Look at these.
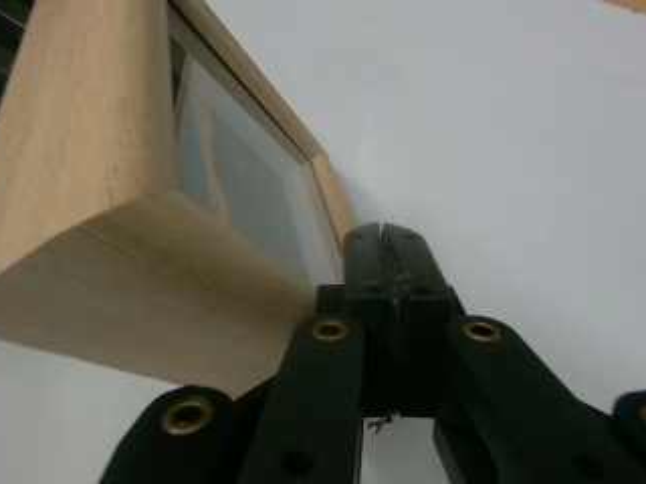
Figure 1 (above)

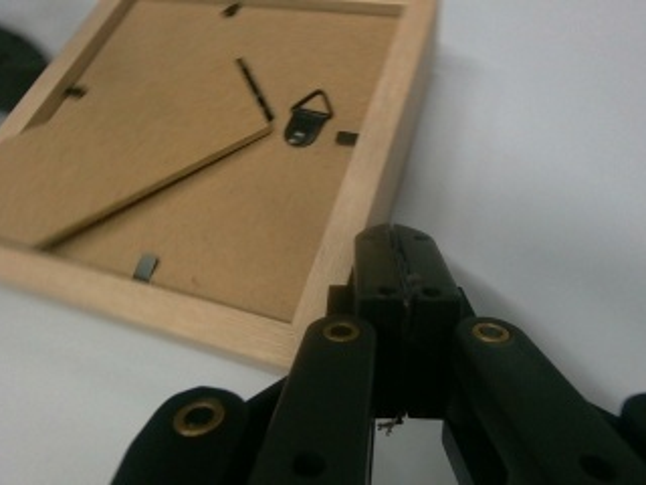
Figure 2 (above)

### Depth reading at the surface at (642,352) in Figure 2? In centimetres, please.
12.0

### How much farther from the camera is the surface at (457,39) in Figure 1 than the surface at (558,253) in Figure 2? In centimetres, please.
13.8

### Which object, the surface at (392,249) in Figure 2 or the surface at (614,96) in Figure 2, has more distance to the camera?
surface at (614,96) in Figure 2

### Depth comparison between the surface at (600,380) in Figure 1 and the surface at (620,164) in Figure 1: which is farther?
surface at (620,164) in Figure 1

